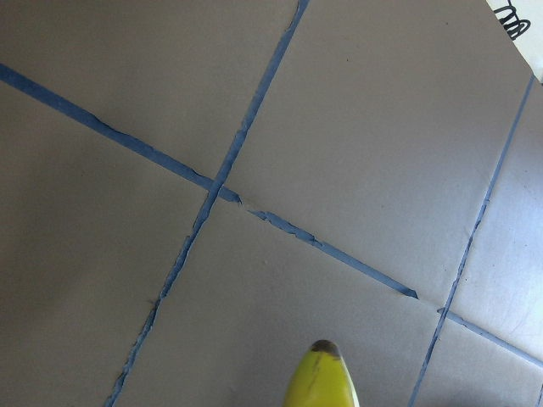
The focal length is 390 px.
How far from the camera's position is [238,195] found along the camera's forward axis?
1.189 feet

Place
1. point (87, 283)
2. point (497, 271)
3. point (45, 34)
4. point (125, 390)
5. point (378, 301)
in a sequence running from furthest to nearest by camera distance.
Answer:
point (497, 271), point (378, 301), point (125, 390), point (87, 283), point (45, 34)

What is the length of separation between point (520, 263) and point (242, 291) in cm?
52.7

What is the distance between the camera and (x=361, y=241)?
1.483 ft

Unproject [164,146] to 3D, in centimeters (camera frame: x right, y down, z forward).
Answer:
(-8.7, -4.8, 32.1)

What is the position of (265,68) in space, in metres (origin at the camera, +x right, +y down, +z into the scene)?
(-0.005, -0.127, 0.363)

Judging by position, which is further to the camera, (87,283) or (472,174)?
(472,174)

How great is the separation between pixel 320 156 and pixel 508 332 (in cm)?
50.6

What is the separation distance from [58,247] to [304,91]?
25.7 centimetres

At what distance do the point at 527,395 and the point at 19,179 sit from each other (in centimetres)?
87.2

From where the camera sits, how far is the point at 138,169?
31.2 cm

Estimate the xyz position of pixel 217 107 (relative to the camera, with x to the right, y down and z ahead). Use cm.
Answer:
(-4.7, -8.5, 34.2)

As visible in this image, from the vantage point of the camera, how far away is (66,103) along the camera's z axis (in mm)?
281

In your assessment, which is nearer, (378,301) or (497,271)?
(378,301)

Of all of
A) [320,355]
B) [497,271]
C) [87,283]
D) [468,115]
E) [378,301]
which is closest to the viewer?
[320,355]

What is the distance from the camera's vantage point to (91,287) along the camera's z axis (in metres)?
0.302

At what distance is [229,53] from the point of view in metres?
0.343

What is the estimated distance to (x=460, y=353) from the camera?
586mm

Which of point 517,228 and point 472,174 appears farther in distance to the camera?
point 517,228

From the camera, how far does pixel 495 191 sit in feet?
1.940

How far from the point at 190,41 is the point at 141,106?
0.225 ft

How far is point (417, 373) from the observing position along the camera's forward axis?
0.536 metres

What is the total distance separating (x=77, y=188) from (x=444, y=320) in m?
0.500
